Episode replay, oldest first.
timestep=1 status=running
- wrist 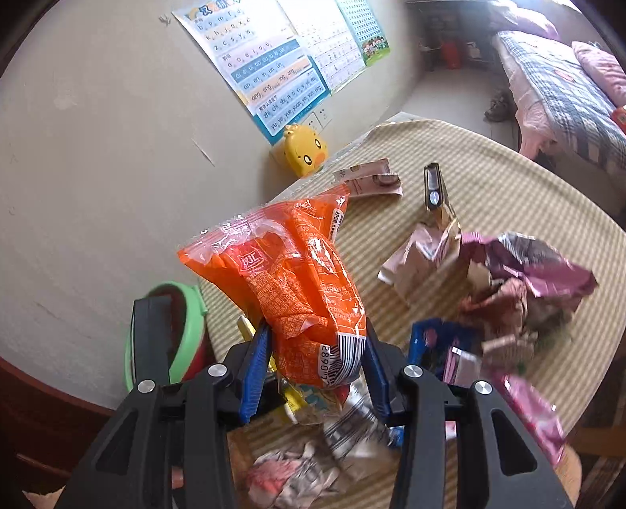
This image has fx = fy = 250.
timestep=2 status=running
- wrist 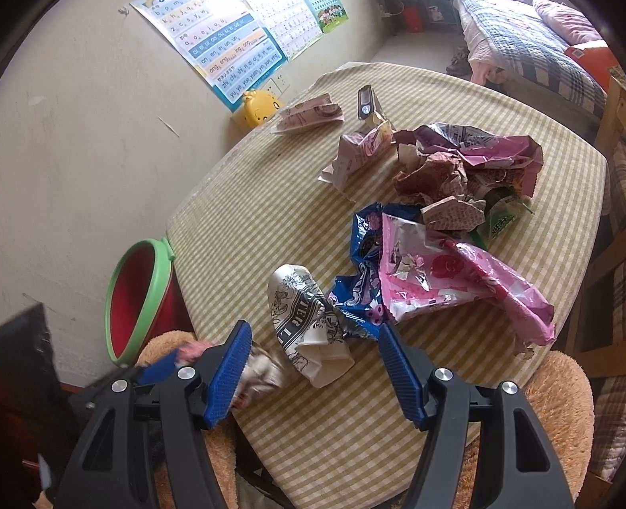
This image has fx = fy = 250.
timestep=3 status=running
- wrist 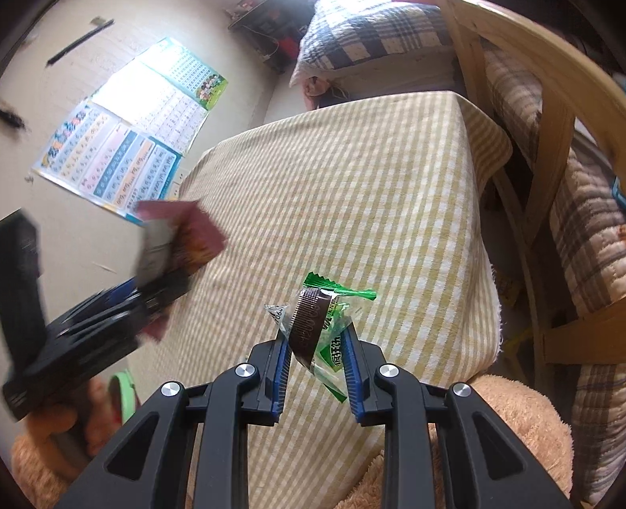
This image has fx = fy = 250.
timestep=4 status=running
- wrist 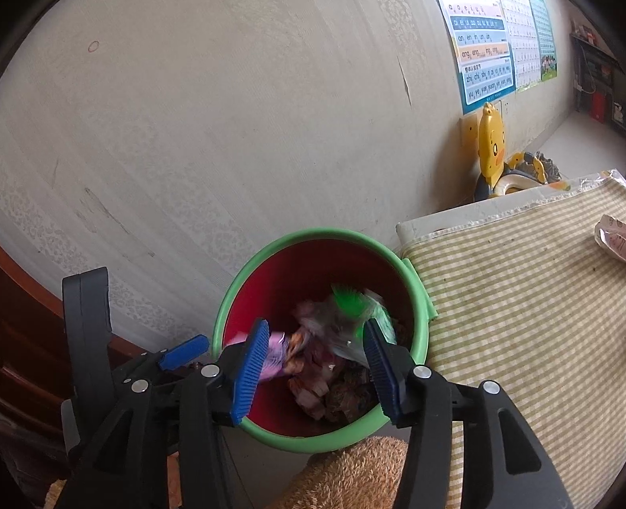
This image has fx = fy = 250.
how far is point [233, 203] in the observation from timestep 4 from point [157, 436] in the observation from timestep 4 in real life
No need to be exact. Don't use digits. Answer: sixteen inches
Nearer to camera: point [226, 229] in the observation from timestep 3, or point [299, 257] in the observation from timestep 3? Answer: point [299, 257] in the observation from timestep 3
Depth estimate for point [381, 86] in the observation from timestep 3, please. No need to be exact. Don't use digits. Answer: thirteen inches
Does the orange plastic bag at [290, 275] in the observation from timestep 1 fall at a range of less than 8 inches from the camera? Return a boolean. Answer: true
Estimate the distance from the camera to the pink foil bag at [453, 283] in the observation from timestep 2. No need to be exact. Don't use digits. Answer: six inches
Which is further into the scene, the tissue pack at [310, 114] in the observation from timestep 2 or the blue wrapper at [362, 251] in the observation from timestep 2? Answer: the tissue pack
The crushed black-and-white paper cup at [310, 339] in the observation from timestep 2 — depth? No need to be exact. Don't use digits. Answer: six inches
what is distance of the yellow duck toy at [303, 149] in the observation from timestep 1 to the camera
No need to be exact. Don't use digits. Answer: twenty-nine inches
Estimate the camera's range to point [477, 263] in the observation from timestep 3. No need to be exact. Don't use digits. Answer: six inches
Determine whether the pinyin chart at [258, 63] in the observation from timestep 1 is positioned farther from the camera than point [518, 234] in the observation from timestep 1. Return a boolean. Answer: true
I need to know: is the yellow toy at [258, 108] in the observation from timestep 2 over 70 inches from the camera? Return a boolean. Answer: false
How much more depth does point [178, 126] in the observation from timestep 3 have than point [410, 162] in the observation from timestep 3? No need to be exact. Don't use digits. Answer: twenty-nine inches
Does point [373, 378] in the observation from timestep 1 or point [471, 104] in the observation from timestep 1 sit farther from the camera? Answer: point [471, 104] in the observation from timestep 1
